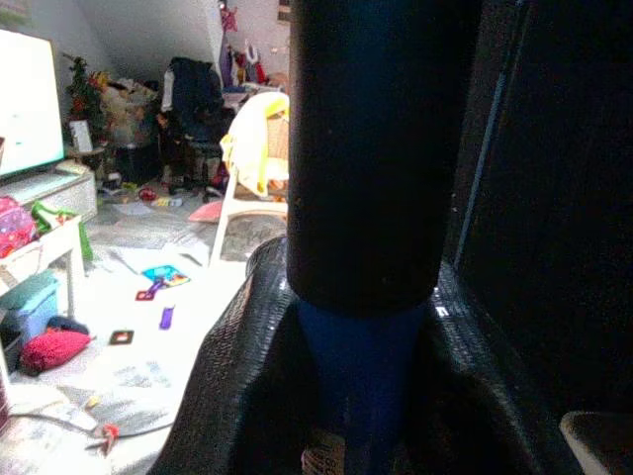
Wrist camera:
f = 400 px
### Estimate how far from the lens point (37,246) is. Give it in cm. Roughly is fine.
117cm.

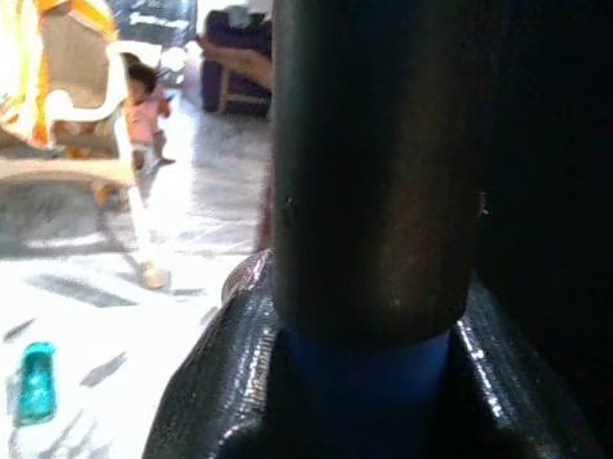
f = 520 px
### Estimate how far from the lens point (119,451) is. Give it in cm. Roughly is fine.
104cm.

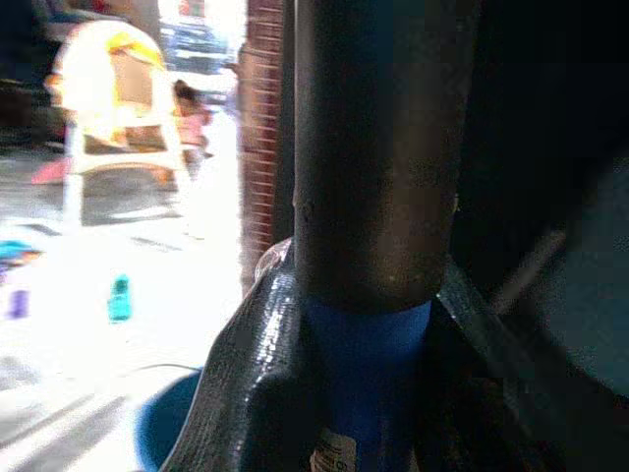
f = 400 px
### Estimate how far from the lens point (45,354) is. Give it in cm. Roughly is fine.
114cm.

